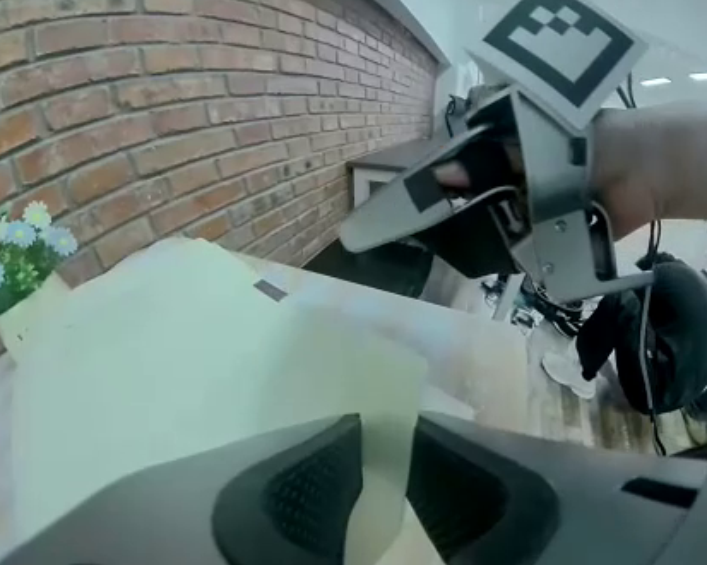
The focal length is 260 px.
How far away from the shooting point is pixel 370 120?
1080 millimetres

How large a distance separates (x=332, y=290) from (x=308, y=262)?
0.621m

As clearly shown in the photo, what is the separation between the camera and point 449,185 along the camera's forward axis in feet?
0.399

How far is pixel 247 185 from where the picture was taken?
60.1cm

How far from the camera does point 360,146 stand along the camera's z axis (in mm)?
1057

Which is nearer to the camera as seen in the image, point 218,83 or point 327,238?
point 218,83

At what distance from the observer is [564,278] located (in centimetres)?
11.0

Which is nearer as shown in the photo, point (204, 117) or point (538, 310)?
point (204, 117)

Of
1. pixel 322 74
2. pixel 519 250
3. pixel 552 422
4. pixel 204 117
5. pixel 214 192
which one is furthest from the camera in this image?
pixel 552 422

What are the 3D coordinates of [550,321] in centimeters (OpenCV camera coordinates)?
(124.6, 23.9, 137.7)

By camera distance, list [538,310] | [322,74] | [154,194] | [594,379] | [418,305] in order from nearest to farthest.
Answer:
1. [418,305]
2. [154,194]
3. [322,74]
4. [594,379]
5. [538,310]

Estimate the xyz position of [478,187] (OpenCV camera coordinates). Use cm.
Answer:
(6.2, -4.9, 11.8)

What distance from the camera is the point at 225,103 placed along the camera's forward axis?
474 millimetres

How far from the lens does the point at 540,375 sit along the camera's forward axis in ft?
3.620

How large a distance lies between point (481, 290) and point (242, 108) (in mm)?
1658

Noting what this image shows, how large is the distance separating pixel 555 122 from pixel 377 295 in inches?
9.51

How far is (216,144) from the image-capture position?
0.491 m

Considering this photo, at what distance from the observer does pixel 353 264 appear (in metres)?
0.890

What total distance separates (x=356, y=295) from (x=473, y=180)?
0.662 ft

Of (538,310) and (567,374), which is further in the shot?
(538,310)

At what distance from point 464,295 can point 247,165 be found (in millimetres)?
1475

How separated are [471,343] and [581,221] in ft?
0.565

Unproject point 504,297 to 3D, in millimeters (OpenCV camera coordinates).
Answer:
(705, 65, 1101)
